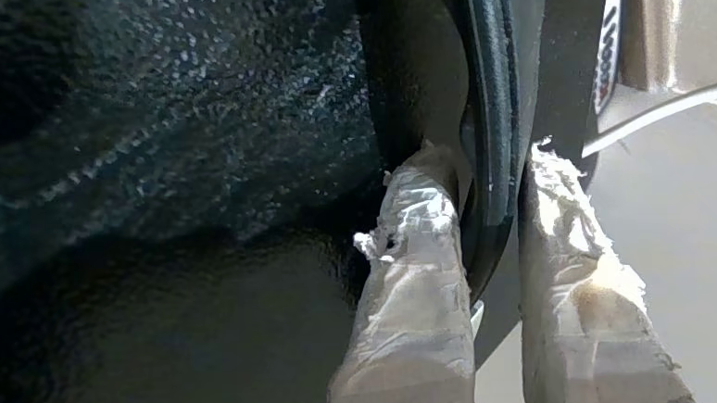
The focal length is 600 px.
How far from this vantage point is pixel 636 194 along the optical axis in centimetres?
46.9

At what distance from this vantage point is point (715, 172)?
1.467 ft

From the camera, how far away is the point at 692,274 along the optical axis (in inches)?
16.64

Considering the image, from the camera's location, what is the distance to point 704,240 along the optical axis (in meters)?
0.429
